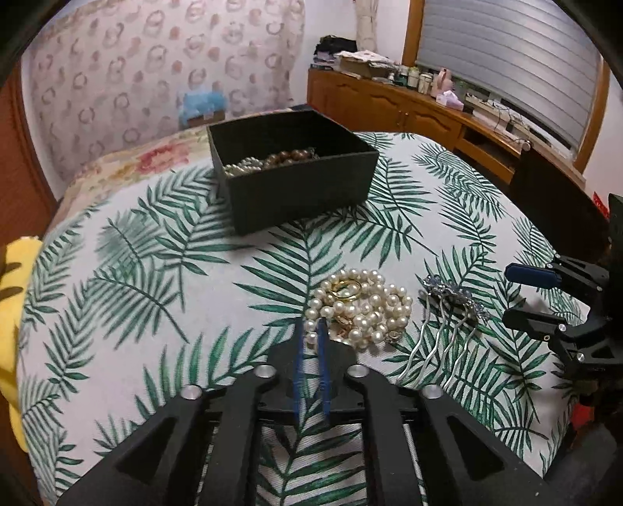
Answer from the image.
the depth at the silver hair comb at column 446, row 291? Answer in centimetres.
15.3 centimetres.
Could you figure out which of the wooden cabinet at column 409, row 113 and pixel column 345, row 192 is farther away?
The wooden cabinet at column 409, row 113.
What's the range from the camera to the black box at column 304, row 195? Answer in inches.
7.1 inches.
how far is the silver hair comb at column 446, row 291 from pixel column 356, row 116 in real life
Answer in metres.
1.780 metres.
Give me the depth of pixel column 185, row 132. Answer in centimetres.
100.5 centimetres.
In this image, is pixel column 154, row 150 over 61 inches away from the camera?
No.
